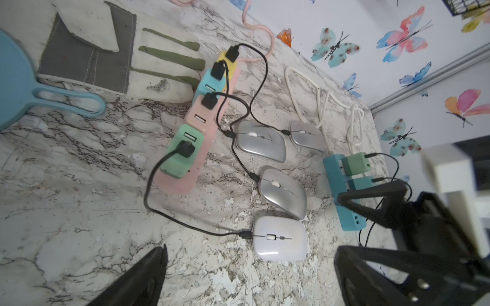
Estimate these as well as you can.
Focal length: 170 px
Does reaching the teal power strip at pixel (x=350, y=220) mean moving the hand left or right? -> right
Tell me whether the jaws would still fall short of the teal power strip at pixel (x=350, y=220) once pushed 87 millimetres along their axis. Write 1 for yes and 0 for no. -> 1
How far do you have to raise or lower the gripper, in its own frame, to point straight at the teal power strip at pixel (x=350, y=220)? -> down: 192 millimetres
